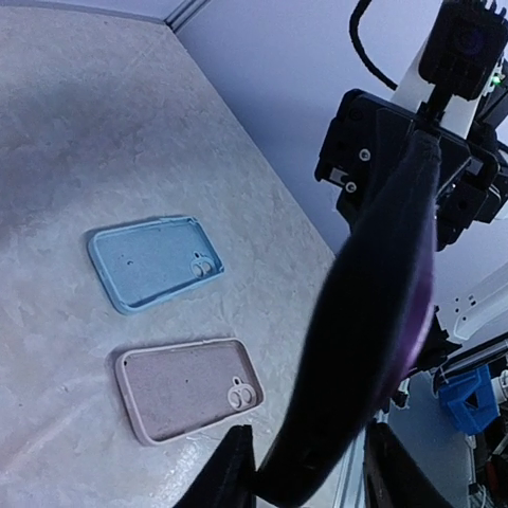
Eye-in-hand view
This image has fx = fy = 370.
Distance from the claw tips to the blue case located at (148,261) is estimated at 278 millimeters.
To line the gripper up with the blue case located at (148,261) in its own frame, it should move 144 millimeters to the left and 63 millimeters down.
